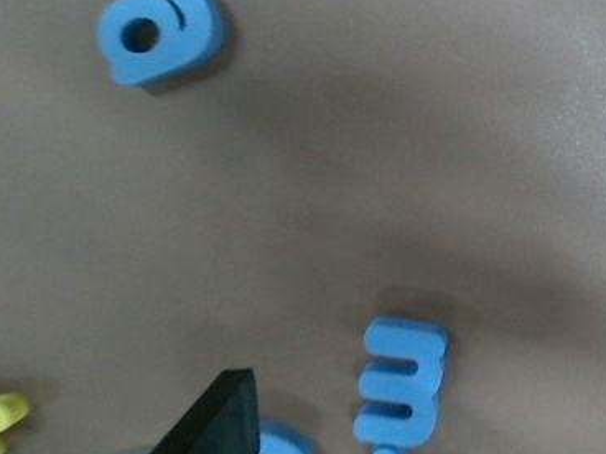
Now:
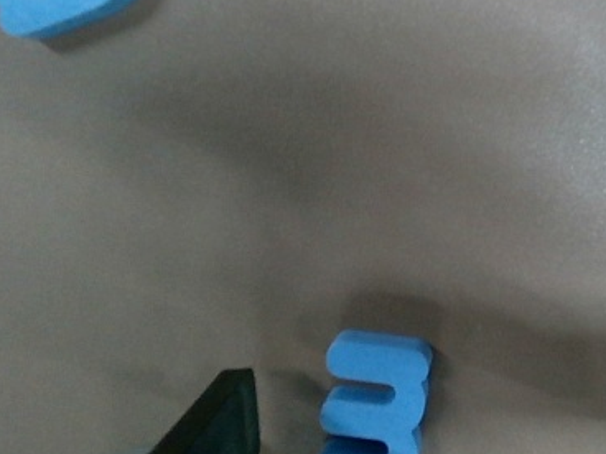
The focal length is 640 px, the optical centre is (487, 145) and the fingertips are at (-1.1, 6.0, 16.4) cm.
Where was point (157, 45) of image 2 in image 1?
[230, 86]
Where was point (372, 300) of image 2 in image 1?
[400, 292]
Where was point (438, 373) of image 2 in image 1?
[453, 350]
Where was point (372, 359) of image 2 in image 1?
[400, 340]
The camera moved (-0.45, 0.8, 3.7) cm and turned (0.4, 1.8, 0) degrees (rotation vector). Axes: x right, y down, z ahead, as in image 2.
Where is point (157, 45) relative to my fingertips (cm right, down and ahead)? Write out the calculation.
In image 1: (230, 86)
Lens distortion: small
Without the rotation = (230, 86) rotated by (-0.4, -1.8, 0) degrees = (207, 90)
Parallax in x = 207 - 157 = 50 px
Pixels from centre = 207 - 487 = -280 px
Depth = (focal length * move right - pixels from centre * move ahead) / parallax = (640 * (-0.45) - (-280) * 3.7) / 50 = (-288 - (-1036)) / 50 = 748 / 50 = 15.0 cm
Right of the camera = (x - centre x) * depth / focal length = (157 - 487) * 15.0 / 640 = -7.7 cm
Down from the camera = (y - centre y) * depth / focal length = (45 - 145) * 15.0 / 640 = -2.3 cm
From the fingertips = (right, down, depth) - fingertips = (-7.7, -2.3, 15.0) - (-1.1, 6.0, 16.4) = (-6.6, -8.3, -1.4) cm
Between the fingers? no
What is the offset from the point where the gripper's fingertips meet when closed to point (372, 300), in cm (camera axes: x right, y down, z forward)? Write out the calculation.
In image 1: (400, 292)
Lens distortion: small
Without the rotation = (400, 292) rotated by (-0.4, -1.8, 0) degrees = (379, 297)
Parallax in x = 379 - 372 = 7 px, too small to triangulate
Depth ~ 15.1 cm
Right of the camera = (x - centre x) * depth / focal length = (372 - 487) * 15.1 / 640 = -2.7 cm
Down from the camera = (y - centre y) * depth / focal length = (300 - 145) * 15.1 / 640 = 3.7 cm
From the fingertips = (right, down, depth) - fingertips = (-2.7, 3.7, 15.1) - (-1.1, 6.0, 16.4) = (-1.6, -2.3, -1.3) cm
Between the fingers? no
